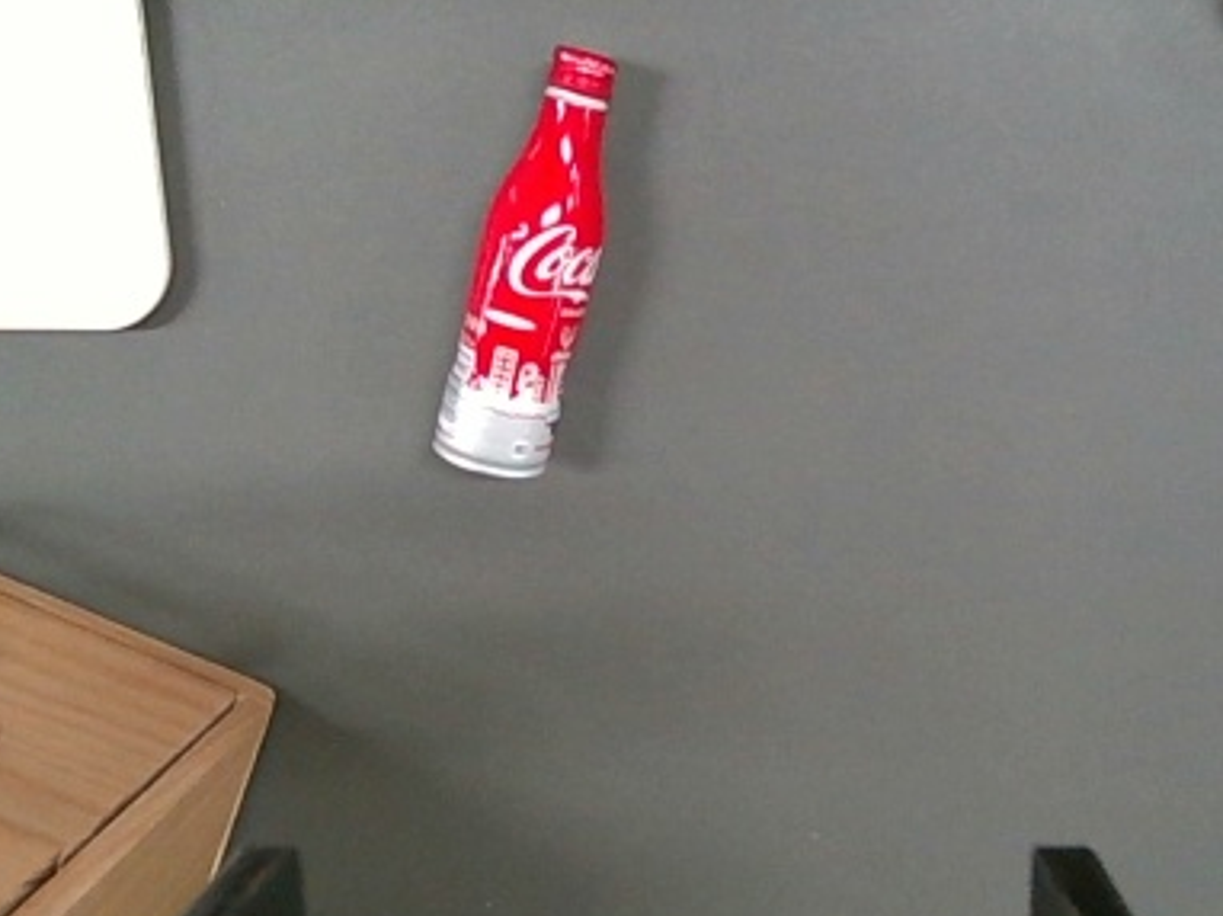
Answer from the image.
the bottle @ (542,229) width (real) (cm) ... 4.9
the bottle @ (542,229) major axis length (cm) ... 18.5
